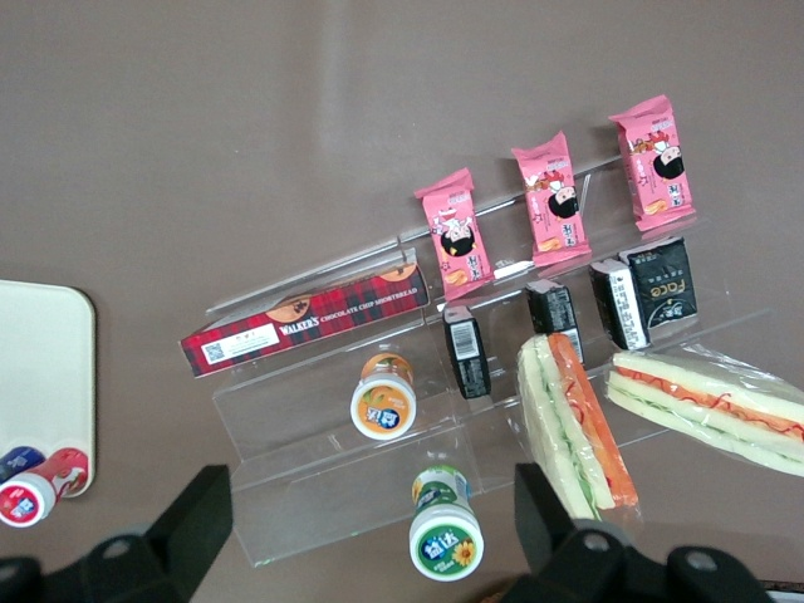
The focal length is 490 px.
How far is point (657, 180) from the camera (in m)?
0.474
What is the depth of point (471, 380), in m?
0.429
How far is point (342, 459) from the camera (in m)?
0.440
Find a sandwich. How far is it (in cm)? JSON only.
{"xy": [573, 446], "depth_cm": 35.5}
